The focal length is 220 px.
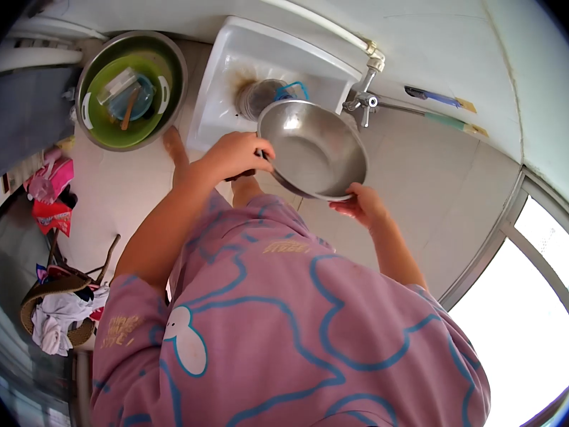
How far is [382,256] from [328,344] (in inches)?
10.95

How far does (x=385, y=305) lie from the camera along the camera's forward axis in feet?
0.590

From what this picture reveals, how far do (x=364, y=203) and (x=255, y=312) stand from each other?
1.107 feet

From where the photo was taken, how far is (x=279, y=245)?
0.255 metres

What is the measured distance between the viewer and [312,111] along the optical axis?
1.689 feet

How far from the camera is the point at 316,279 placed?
208mm

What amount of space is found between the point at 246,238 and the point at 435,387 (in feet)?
0.917

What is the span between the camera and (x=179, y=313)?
14.7 centimetres

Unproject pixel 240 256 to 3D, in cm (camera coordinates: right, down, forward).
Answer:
(-5.0, 4.9, 24.1)

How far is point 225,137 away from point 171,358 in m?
0.327

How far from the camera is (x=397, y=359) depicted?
0.433ft

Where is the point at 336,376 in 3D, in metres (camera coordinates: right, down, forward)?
(0.040, 0.124, 0.129)

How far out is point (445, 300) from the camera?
0.540 m

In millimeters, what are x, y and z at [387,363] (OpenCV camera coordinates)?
(83, 120, 131)

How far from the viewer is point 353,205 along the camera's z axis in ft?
1.557

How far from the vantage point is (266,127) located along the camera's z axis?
45.7 cm

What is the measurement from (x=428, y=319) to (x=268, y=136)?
0.461 metres
